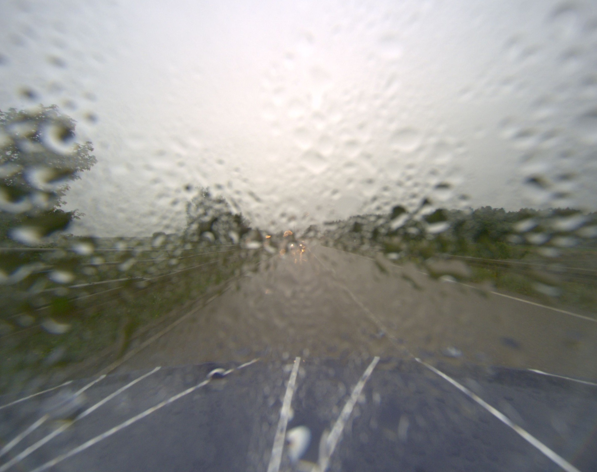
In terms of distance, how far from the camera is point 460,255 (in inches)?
727

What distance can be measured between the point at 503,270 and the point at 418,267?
406 cm

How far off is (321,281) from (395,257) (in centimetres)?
823

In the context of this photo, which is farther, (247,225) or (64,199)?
(247,225)

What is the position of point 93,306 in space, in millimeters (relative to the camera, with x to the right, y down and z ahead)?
(-3265, 1115, 3702)

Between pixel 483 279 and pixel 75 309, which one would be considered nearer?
pixel 75 309

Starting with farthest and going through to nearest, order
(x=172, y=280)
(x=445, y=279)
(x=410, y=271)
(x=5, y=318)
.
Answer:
(x=410, y=271) → (x=445, y=279) → (x=172, y=280) → (x=5, y=318)

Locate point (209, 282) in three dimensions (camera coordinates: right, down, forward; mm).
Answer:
(-3236, 1707, 8499)

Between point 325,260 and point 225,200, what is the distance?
48.7ft

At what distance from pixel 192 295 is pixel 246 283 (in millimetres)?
2526

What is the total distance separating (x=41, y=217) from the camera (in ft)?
29.0

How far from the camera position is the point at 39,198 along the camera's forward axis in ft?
27.6

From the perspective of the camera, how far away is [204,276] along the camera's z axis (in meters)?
7.96

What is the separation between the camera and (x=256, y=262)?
14689mm

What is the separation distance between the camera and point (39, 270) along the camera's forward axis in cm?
914

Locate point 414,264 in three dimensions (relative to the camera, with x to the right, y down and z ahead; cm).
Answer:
(655, 161, 1314)

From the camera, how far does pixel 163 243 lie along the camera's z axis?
12.5 metres

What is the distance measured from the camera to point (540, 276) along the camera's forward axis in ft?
18.8

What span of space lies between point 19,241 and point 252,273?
809 cm

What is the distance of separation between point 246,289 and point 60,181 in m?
8.18

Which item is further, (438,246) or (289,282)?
(438,246)

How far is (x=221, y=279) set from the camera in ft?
28.1

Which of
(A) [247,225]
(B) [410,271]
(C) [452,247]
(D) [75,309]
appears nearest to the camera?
(D) [75,309]
